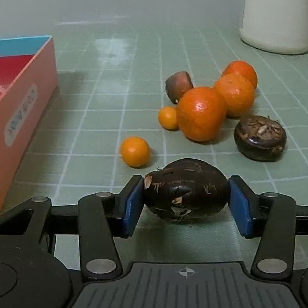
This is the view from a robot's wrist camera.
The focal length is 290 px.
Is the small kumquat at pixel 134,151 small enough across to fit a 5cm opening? yes
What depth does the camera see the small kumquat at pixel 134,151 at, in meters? The small kumquat at pixel 134,151 sits about 0.197m away.
